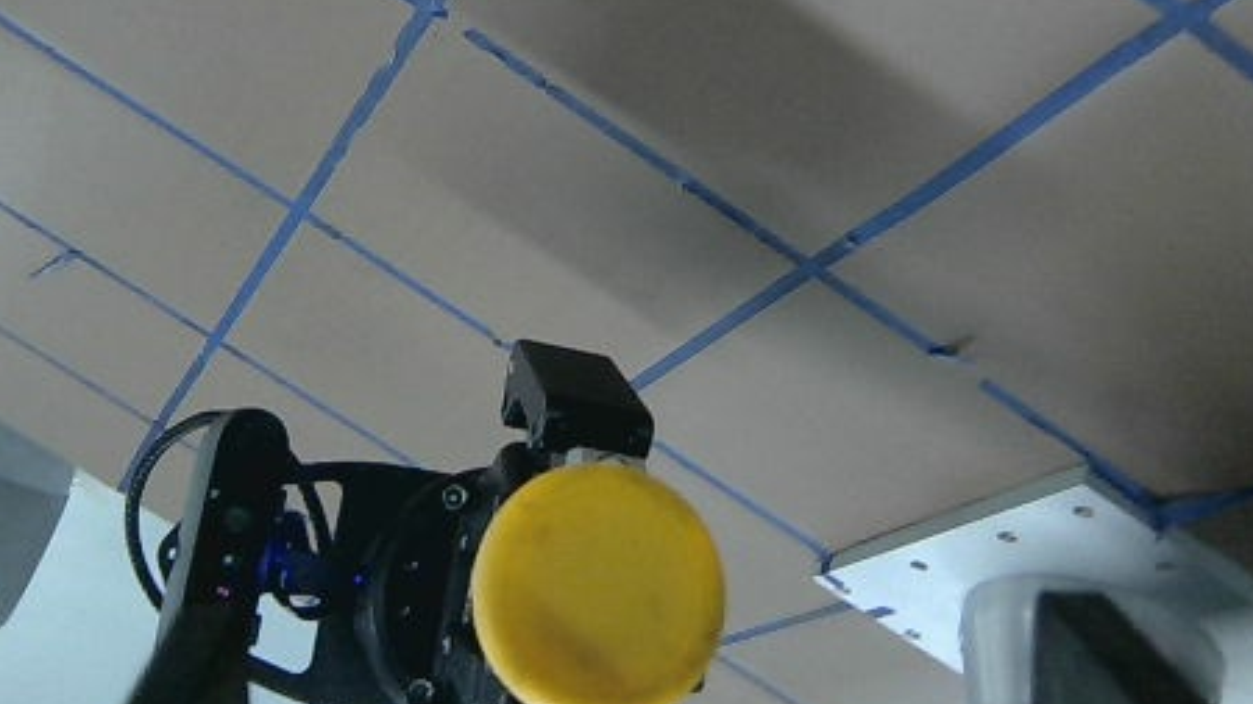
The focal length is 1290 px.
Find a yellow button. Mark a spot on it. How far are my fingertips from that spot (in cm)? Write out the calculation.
Where the fingertips would meet: pixel (634, 631), depth ≈ 16.0 cm
Yellow button: pixel (597, 580), depth ≈ 28.2 cm
Ahead = object depth - fingertip depth = 28.2 - 16.0 = 12.2 cm
Right of the fingertips ≈ 0.1 cm
Down from the fingertips ≈ 3.2 cm
Straight-line distance = sqrt(ahead^2 + right^2 + down^2) = sqrt(12.2^2 + 0.1^2 + 3.2^2) = 12.6 cm
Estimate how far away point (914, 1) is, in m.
0.525
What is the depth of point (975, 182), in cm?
58.2
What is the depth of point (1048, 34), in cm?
51.2
